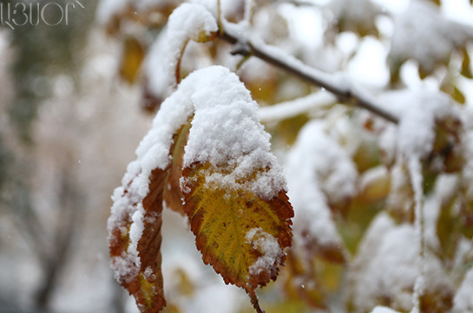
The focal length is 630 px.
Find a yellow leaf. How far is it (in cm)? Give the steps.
Location: (237, 229)
Edge pixels: (188, 166), (275, 277)
Apparent size = √((275 − 188)² + (277 − 166)²) = 141 px
True size ≈ 4.5 cm
Distance = focal length × true size / apparent size = 630 × 4.5 / 141 = 20.1 cm
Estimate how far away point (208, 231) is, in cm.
20.6
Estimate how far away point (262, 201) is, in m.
0.199
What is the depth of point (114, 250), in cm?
23.3
